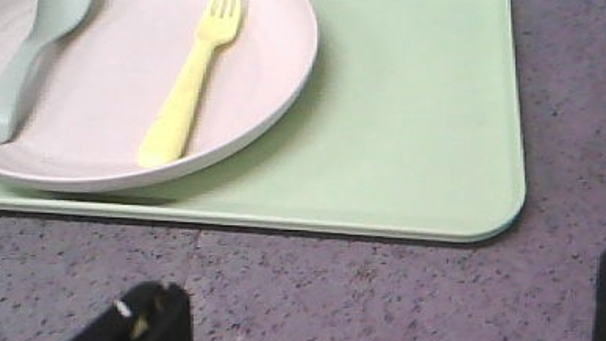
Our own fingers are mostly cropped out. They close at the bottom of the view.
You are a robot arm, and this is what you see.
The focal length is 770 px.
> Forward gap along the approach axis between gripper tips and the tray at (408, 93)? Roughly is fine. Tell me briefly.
About 0.34 m.
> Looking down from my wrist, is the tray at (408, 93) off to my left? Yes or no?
No.
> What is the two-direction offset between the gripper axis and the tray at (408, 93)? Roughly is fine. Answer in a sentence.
Move the gripper 0.02 m to the right and 0.07 m down.
